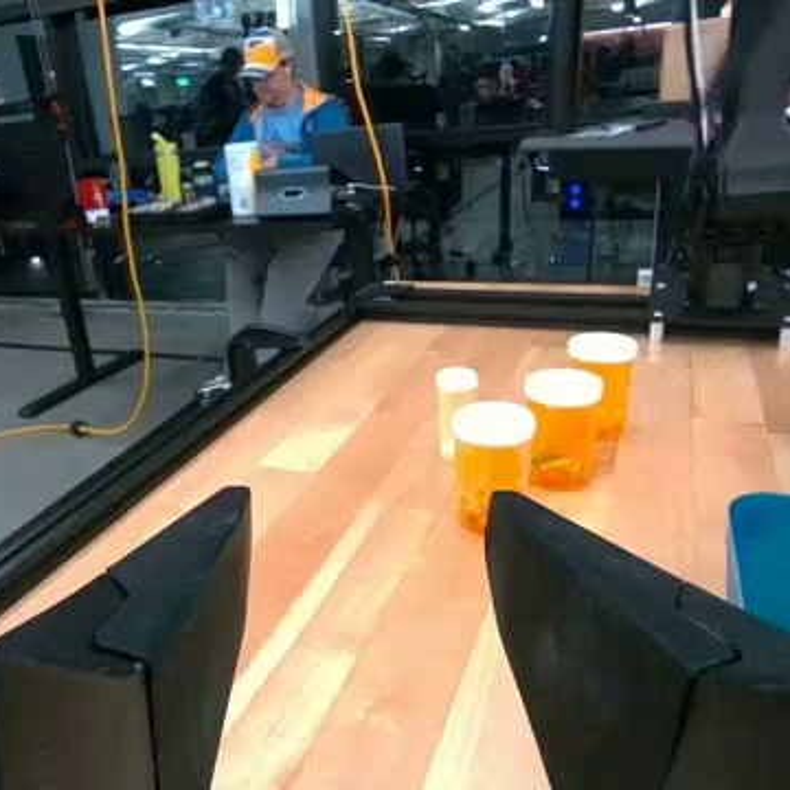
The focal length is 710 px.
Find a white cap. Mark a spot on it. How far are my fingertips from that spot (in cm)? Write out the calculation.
Where the fingertips would meet: pixel (375, 526), depth ≈ 11.0 cm
White cap: pixel (562, 387), depth ≈ 42.8 cm
Ahead = object depth - fingertip depth = 42.8 - 11.0 = 31.8 cm
Right of the fingertips ≈ 14.3 cm
Down from the fingertips ≈ -2.8 cm
Distance = √(ahead² + right² + down²) = √(31.8² + 14.3² + (-2.8)²) = 35.0 cm
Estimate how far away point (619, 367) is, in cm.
47.0
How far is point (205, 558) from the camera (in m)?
0.08
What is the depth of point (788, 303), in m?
0.64
